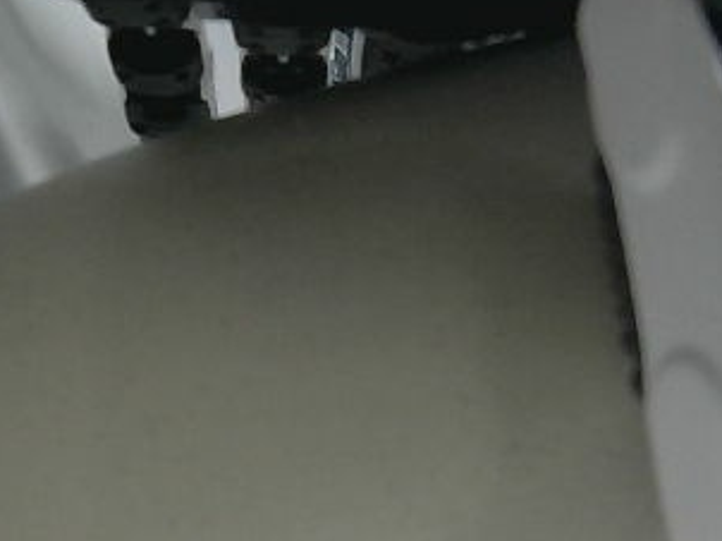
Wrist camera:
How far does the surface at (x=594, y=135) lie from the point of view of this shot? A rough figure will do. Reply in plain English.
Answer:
11 cm or so.
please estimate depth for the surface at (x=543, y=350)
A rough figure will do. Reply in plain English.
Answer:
11 cm from the camera.
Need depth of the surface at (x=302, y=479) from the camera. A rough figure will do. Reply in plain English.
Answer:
The camera is 11 cm from the surface at (x=302, y=479).
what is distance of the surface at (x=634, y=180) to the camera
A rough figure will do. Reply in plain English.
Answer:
8 cm.
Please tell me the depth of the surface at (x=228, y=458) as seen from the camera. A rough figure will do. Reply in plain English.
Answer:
The depth is 11 cm.
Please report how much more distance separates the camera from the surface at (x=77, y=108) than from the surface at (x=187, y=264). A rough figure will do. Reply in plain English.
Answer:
13 cm more distance.
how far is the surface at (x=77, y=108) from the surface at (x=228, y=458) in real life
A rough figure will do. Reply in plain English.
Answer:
About 15 cm apart.
